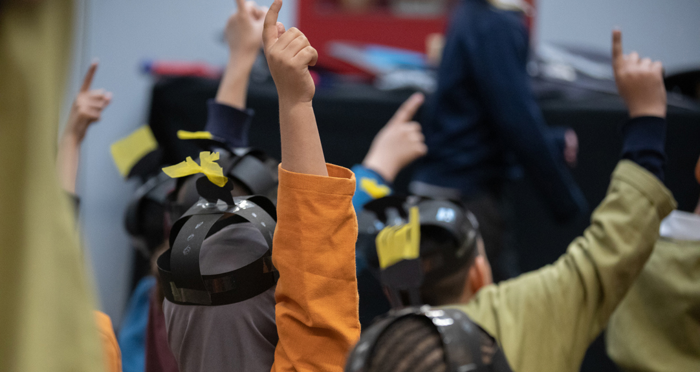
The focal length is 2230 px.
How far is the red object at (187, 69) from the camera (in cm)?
665.4
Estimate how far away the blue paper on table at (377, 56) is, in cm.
854.3
